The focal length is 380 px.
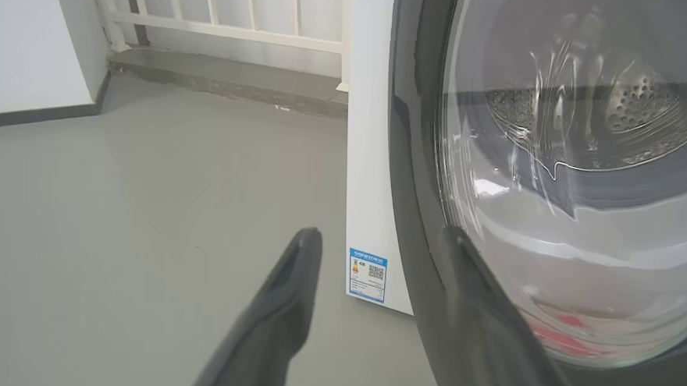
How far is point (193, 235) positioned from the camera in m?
0.96

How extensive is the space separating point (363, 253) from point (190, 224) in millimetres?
523

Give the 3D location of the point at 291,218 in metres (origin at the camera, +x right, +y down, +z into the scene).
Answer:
(-0.132, 0.069, 1.010)

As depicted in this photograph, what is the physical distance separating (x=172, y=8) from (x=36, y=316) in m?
1.26

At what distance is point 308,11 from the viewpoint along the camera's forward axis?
1375mm

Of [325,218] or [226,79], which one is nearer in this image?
[325,218]

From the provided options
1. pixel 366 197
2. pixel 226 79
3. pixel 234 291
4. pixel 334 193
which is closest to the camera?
pixel 366 197

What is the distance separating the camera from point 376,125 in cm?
54.5

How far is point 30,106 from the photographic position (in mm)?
1467

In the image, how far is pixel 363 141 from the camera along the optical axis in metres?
0.57

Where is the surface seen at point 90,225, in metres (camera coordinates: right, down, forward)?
(-0.616, 0.082, 0.986)

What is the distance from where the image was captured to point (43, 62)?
1411 millimetres

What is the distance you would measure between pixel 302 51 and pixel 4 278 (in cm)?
113.8

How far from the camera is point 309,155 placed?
1288 millimetres

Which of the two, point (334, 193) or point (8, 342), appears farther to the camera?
point (334, 193)

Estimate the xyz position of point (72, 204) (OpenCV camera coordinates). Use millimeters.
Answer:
(-715, 32, 1067)

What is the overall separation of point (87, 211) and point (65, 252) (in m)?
0.16

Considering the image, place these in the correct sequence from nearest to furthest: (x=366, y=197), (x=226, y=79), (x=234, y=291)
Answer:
(x=366, y=197) → (x=234, y=291) → (x=226, y=79)

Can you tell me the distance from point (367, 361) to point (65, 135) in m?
1.37

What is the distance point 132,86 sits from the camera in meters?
1.85

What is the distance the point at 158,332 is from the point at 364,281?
0.38m

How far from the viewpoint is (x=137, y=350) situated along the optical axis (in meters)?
0.69
